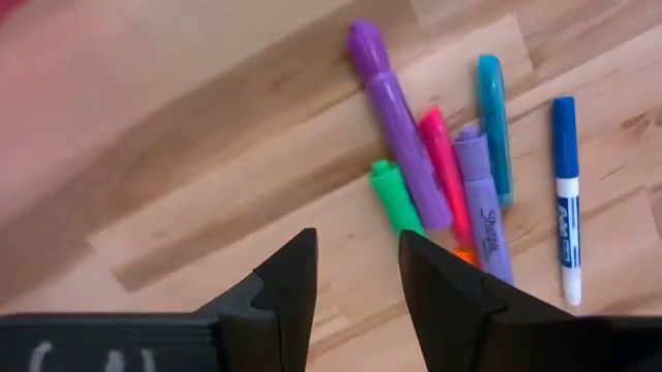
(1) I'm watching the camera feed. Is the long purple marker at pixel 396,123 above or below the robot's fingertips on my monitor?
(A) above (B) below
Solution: (A)
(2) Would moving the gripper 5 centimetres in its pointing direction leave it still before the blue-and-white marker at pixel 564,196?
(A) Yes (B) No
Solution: (A)
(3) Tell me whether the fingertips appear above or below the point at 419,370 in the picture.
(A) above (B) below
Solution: (A)
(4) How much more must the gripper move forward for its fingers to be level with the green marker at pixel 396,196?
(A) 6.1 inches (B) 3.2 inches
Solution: (B)
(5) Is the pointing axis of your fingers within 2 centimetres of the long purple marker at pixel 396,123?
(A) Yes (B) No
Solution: (B)
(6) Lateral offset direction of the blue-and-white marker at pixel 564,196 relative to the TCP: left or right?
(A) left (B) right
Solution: (B)
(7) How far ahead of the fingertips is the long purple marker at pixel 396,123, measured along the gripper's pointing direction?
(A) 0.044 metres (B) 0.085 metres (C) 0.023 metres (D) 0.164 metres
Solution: (B)
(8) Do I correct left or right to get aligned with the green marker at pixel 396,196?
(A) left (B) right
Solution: (B)
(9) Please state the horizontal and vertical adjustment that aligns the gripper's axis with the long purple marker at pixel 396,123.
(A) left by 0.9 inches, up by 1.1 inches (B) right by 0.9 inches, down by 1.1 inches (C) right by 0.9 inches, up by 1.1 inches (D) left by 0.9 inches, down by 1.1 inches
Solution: (C)
